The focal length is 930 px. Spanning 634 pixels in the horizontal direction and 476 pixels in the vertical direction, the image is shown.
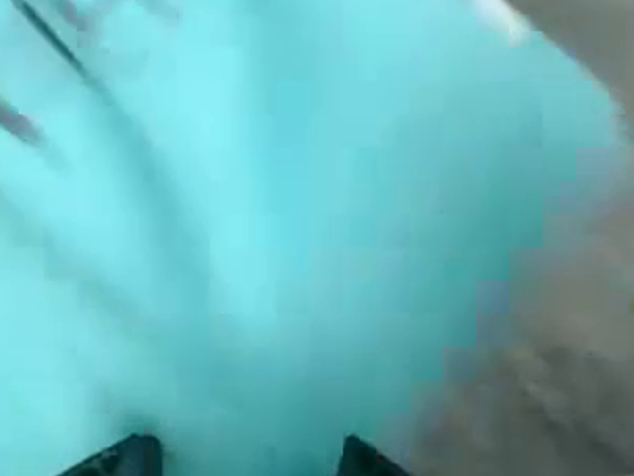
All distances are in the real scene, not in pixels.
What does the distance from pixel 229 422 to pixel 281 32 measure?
61 millimetres

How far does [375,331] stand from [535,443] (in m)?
0.04

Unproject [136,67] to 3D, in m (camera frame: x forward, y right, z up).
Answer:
(0.142, -0.027, 0.026)

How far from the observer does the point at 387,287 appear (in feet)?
0.51

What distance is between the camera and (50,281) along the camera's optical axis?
136 mm

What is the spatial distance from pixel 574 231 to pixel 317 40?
5.7 centimetres

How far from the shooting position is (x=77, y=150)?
0.447ft

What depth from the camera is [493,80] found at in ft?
0.49

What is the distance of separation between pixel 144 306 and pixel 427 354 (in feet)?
0.16

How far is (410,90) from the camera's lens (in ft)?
0.48

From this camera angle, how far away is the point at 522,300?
0.542ft

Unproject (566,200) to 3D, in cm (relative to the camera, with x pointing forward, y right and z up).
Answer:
(16.2, 4.1, 0.6)

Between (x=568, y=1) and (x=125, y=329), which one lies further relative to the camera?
(x=568, y=1)

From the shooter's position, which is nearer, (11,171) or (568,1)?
(11,171)

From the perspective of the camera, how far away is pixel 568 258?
0.17 m

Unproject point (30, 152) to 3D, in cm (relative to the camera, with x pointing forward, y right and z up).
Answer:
(13.5, -4.2, 1.3)

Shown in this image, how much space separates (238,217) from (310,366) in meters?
0.03

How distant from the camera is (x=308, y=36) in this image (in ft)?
0.48

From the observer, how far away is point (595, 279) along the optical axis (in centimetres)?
16.8

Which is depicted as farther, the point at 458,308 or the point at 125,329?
the point at 458,308
